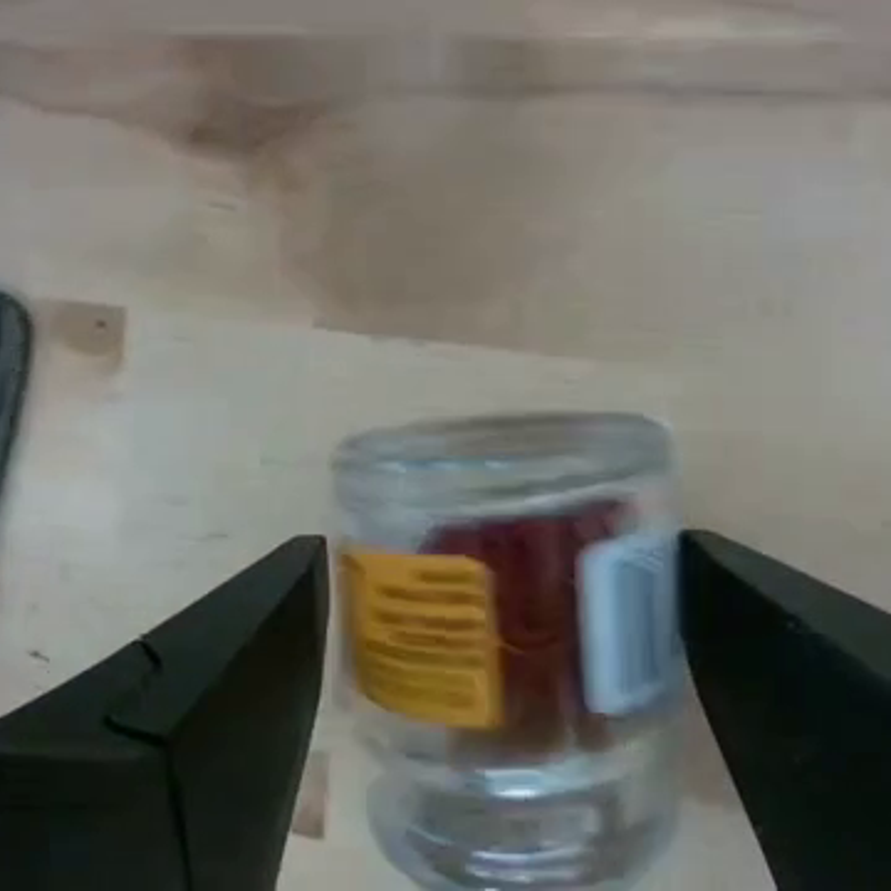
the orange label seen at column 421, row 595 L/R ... left
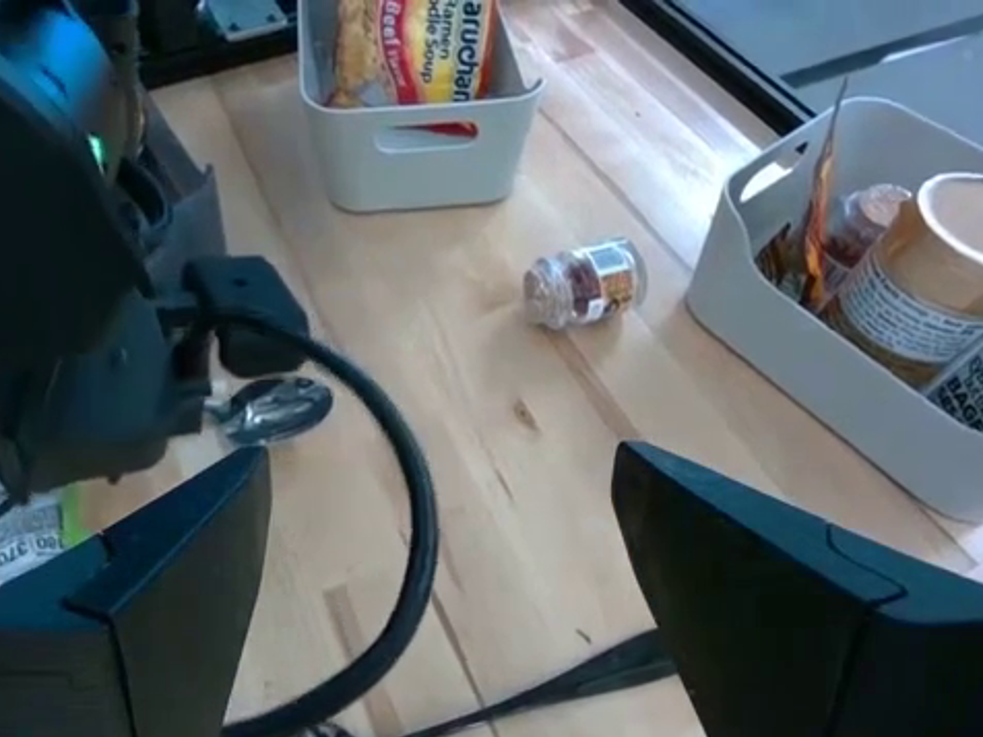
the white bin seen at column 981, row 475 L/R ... right
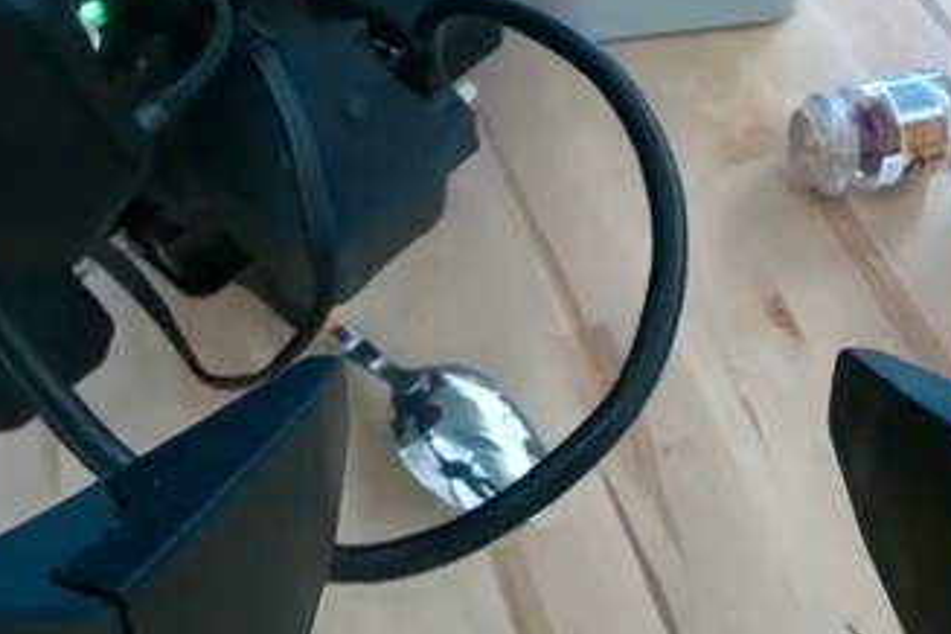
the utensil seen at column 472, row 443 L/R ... left
